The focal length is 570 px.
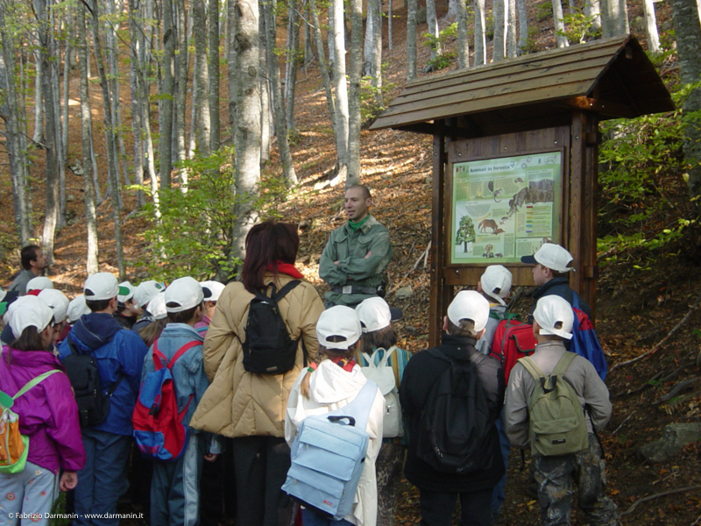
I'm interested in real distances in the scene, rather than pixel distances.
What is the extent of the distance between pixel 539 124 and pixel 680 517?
11.3 feet

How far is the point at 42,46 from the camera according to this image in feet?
50.3

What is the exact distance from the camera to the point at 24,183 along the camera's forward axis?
1619cm

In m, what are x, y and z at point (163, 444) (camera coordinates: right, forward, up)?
(-1.36, 4.12, -1.32)

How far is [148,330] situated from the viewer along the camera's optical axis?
4785mm

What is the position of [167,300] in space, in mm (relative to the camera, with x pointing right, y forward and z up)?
(-1372, 4270, -280)

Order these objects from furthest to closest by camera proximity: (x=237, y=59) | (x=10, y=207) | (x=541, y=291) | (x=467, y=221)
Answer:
(x=10, y=207)
(x=237, y=59)
(x=467, y=221)
(x=541, y=291)

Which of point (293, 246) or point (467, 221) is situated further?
point (467, 221)

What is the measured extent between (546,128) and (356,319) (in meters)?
2.84

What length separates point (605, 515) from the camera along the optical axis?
3695 mm

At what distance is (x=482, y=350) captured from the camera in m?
4.41

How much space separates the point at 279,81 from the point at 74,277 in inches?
350

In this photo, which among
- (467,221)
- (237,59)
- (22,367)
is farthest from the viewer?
(237,59)

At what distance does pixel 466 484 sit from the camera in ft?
11.2

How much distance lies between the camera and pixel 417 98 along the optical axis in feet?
18.5

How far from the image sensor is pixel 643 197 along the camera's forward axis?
289 inches

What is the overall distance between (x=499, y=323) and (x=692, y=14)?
415 cm

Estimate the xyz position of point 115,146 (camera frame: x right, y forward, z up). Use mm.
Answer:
(-8384, 20266, 4137)

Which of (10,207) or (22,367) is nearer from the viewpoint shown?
(22,367)

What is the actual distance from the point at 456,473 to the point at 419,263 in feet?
22.0

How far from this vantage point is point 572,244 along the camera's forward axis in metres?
4.75

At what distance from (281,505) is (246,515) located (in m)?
0.28
